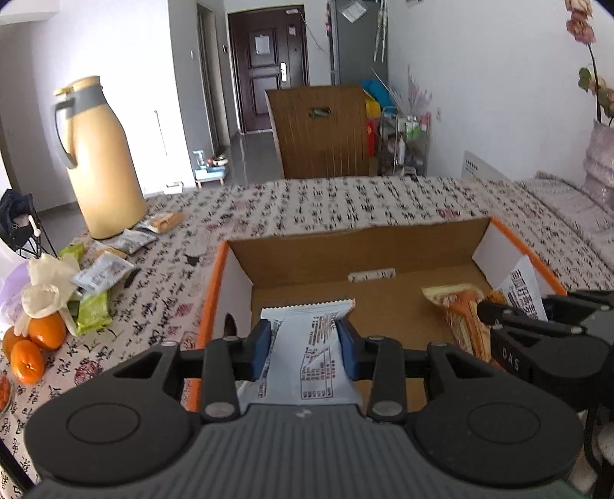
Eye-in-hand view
Which is farther away in this picture, the orange snack packet located at (x=461, y=311) or the point at (x=389, y=113)?
The point at (x=389, y=113)
Which is farther away in this picture, the yellow thermos jug located at (x=98, y=161) or the point at (x=519, y=258)?
The yellow thermos jug located at (x=98, y=161)
Which is farther away in this picture, the wooden chair located at (x=322, y=131) or the white snack packet located at (x=311, y=346)?
The wooden chair
